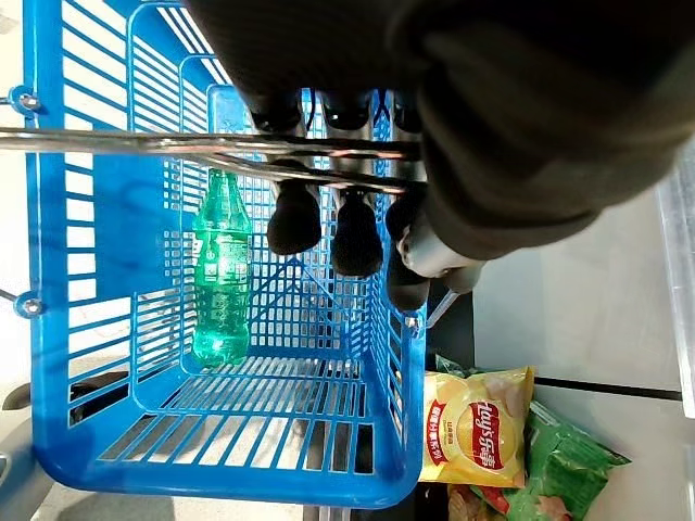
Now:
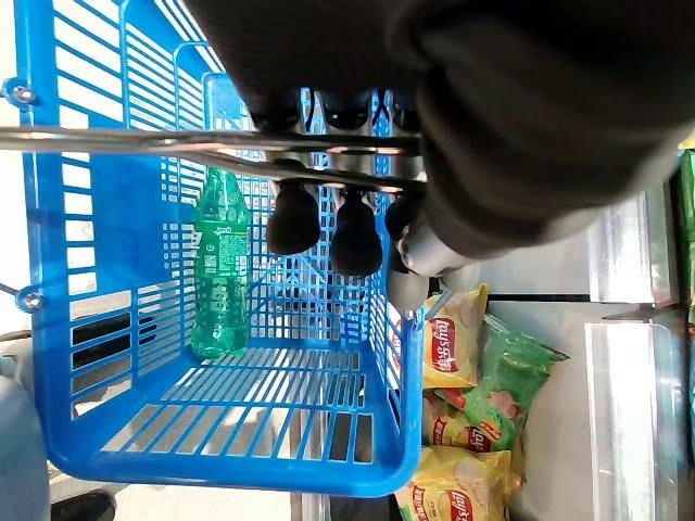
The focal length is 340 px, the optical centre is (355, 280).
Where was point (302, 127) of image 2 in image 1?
on the gripper
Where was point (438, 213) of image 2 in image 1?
on the gripper
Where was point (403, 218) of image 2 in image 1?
on the gripper
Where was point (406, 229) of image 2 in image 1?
on the gripper
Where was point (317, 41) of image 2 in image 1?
on the gripper
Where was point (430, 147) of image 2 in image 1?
on the gripper
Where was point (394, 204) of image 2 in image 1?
on the gripper
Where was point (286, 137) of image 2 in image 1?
on the gripper
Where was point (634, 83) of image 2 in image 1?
on the gripper
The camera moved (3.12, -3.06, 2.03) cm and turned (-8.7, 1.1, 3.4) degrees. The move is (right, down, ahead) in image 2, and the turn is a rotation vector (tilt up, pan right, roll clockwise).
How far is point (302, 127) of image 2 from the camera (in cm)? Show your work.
Same point in image 1: it moves with the camera, so can't triangulate
Depth ≈ 11.3 cm
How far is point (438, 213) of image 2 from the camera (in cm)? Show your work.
Same point in image 1: it moves with the camera, so can't triangulate
Depth ≈ 8.0 cm
